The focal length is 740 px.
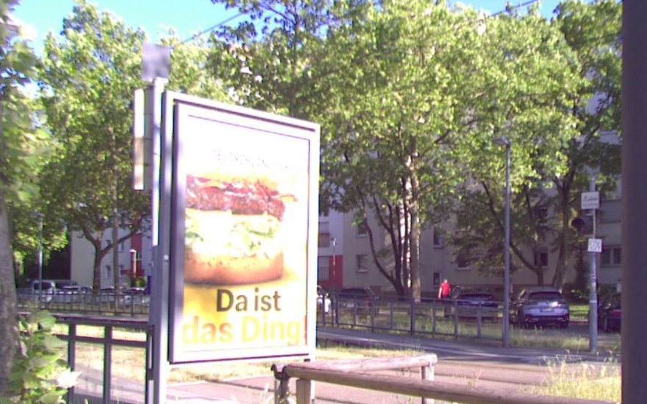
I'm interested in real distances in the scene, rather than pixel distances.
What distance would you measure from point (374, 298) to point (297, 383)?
8809mm

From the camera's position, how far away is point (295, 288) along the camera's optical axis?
6175mm

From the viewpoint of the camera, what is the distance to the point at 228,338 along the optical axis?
568cm

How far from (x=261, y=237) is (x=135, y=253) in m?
76.6

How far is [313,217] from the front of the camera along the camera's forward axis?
6341 mm

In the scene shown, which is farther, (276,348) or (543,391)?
(543,391)

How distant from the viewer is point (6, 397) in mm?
8951

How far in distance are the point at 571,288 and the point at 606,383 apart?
36213mm

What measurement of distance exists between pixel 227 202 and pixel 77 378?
5.52 feet

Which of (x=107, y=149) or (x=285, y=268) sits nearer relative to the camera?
(x=285, y=268)

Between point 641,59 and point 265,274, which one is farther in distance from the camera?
point 265,274

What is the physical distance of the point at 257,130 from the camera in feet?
19.9

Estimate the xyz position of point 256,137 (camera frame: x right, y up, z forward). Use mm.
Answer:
(-518, 495, 6060)

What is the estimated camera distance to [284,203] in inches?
242

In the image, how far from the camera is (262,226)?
6.06 m

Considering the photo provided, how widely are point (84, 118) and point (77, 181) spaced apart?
9.66 m

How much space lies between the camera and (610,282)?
1732 inches

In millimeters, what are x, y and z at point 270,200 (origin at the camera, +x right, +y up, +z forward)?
(-413, 5, 6026)

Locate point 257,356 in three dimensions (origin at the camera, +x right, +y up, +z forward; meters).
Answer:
(-0.52, -1.20, 5.86)

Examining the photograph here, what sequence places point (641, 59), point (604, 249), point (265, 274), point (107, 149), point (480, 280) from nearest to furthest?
point (641, 59), point (265, 274), point (107, 149), point (604, 249), point (480, 280)

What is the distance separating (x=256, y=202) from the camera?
6.00 metres

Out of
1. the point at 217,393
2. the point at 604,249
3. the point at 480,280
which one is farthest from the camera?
the point at 480,280

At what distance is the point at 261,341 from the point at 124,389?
4.75 m
